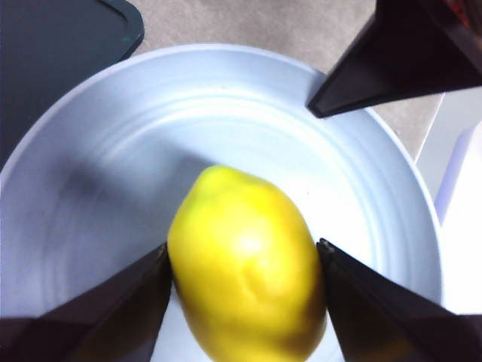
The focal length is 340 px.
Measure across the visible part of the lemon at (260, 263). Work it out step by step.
True span ≈ 4.9 cm
Endpoints: (174, 276), (318, 255)
Apparent span = √((318 − 174)² + (276 − 255)²) = 146 px
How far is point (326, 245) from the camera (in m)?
0.12
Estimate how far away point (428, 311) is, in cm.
8.0
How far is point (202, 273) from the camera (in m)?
0.10
